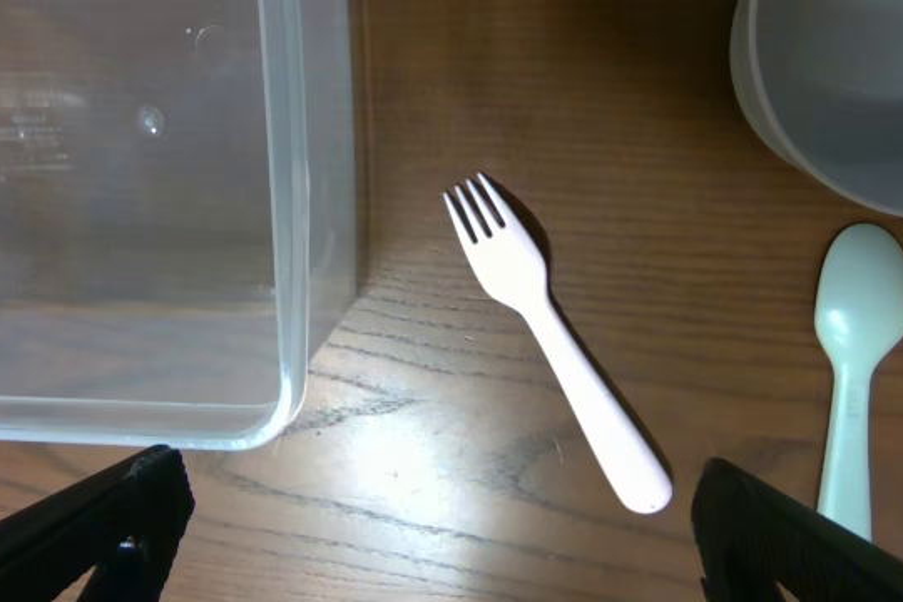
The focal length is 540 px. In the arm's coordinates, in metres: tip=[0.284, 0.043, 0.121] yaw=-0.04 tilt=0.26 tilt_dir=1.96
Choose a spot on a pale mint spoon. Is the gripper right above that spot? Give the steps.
Pale mint spoon: at (867, 291)
Where the gripper would land: (470, 319)
Gap right in the image ≈ 0.145 m
Gap up in the image ≈ 0.017 m
Image right, in the arm's axes = (cos(yaw), sin(yaw)) = (cos(-0.04), sin(-0.04)) = (0.999, -0.040)
Image up, in the arm's axes = (-sin(yaw), cos(yaw)) = (0.040, 0.999)
Move = gap right × image right + gap up × image up = 0.145 × (0.999, -0.040) + 0.017 × (0.040, 0.999) = (0.146, 0.011) m
Target = tip + move = (0.284, 0.043) + (0.146, 0.011) = (0.430, 0.054) m
Length of the move = √(0.146² + 0.011²) = 0.146 m
Lined up (within 0.02 m)? 0.146 ≥ 0.02, so no
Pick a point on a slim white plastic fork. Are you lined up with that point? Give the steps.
Slim white plastic fork: at (502, 253)
Where the gripper would land: (470, 319)
Gap right in the image ≈ 0.013 m
Gap up in the image ≈ 0.029 m
Image right, in the arm's axes = (cos(yaw), sin(yaw)) = (cos(-0.04), sin(-0.04)) = (0.999, -0.040)
Image up, in the arm's axes = (-sin(yaw), cos(yaw)) = (0.040, 0.999)
Move = gap right × image right + gap up × image up = 0.013 × (0.999, -0.040) + 0.029 × (0.040, 0.999) = (0.014, 0.028) m
Target = tip + move = (0.284, 0.043) + (0.014, 0.028) = (0.298, 0.071) m
Length of the move = √(0.014² + 0.028²) = 0.031 m
Lined up (within 0.02 m)? 0.031 ≥ 0.02, so no
